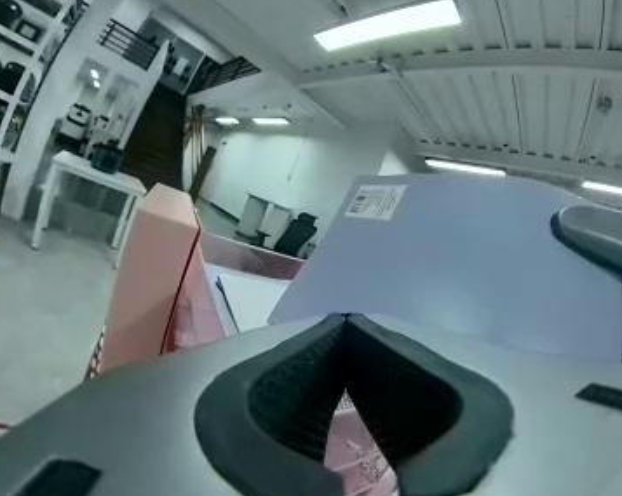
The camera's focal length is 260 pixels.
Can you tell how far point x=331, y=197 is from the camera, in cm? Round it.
406 centimetres.
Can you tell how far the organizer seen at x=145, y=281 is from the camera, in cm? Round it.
24 centimetres.
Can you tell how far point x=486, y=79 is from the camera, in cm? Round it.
181 centimetres.
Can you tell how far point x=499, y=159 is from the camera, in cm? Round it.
302 centimetres.
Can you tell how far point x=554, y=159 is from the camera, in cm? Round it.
250 centimetres.
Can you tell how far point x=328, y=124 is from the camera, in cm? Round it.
430 centimetres.
